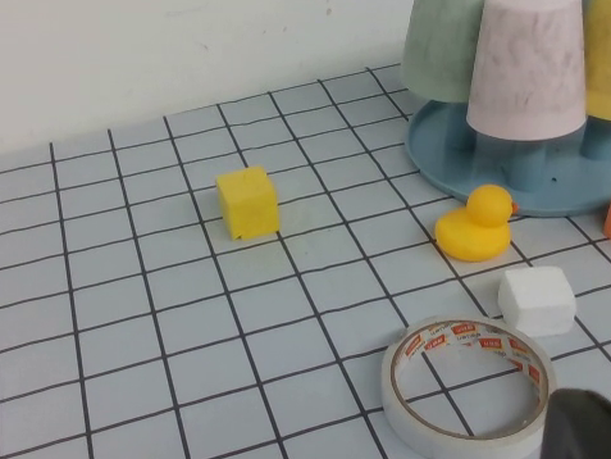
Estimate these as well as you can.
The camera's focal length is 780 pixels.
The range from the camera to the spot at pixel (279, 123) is 66.9 centimeters.
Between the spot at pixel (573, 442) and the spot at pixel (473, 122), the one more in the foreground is the spot at pixel (573, 442).
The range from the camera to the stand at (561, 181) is 57.8 centimeters.
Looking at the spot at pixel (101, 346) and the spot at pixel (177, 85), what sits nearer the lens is the spot at pixel (101, 346).
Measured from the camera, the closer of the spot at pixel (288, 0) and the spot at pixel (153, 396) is the spot at pixel (153, 396).
